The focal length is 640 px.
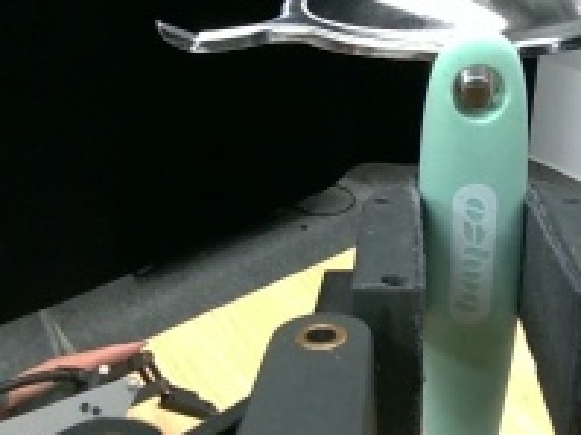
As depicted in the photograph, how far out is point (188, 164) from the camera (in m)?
1.72

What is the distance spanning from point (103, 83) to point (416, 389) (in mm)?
1537

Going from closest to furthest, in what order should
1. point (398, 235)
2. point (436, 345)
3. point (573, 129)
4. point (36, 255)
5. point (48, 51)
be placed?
1. point (398, 235)
2. point (436, 345)
3. point (48, 51)
4. point (36, 255)
5. point (573, 129)

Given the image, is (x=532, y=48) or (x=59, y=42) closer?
(x=532, y=48)

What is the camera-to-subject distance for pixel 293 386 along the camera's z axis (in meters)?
0.06

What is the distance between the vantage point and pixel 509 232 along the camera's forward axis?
0.10 meters

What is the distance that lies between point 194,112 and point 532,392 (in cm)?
127.9

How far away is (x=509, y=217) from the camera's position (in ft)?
0.32

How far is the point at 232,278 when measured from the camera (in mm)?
1756

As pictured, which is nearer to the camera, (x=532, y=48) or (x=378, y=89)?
(x=532, y=48)

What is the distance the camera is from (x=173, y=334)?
679 millimetres

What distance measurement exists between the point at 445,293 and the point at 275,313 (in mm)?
579

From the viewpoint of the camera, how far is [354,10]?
0.444 ft

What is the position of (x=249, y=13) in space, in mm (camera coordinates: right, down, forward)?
(-95, -507, 1604)

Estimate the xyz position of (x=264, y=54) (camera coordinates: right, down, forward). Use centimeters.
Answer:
(-6.2, -42.4, 167.5)

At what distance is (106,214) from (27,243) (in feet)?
0.59

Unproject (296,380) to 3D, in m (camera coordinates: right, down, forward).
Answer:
(0.001, 0.016, 0.065)

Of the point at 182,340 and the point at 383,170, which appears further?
the point at 383,170

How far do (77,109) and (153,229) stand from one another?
37.4 cm

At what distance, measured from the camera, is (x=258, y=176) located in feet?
6.01

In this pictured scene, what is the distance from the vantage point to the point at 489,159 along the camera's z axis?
92 mm

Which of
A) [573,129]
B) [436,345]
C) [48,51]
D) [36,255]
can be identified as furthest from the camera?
[573,129]

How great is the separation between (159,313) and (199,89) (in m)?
0.57
